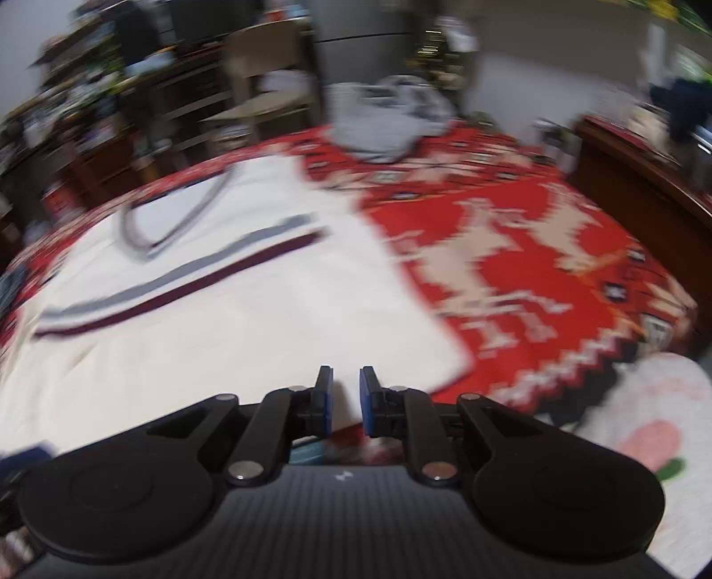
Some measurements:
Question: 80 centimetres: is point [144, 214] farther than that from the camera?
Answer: nope

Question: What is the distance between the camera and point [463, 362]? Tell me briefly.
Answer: About 16.8 centimetres from the camera.

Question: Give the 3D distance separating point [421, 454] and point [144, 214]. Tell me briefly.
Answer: 46.1 centimetres

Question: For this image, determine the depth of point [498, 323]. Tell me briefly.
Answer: Maybe 19.2 centimetres.

